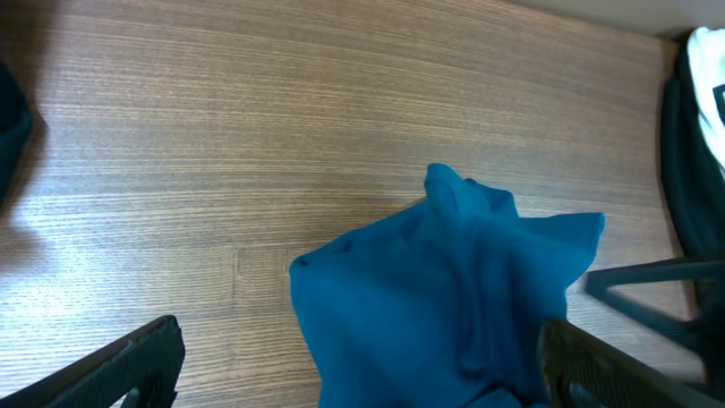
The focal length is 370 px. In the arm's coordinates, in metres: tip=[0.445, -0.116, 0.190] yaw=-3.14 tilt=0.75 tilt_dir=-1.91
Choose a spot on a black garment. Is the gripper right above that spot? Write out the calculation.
Black garment: at (16, 118)
Spot straight below the gripper: (283, 307)
Error right in the picture ≈ -0.184 m
Error up in the picture ≈ 0.120 m
Picture right, in the arm's axes = (cos(yaw), sin(yaw)) = (cos(-3.14), sin(-3.14)) = (-1.000, -0.002)
Picture up, in the arm's axes = (-sin(yaw), cos(yaw)) = (0.002, -1.000)
Move = error right × picture right + error up × picture up = -0.184 × (-1.000, -0.002) + 0.120 × (0.002, -1.000) = (0.184, -0.120) m
Goal = tip + move = (0.445, -0.116) + (0.184, -0.120) = (0.629, -0.236) m
Distance to move = √(0.184² + (-0.120)²) = 0.220 m
Lined up (within 0.02 m)? 0.220 ≥ 0.02, so no
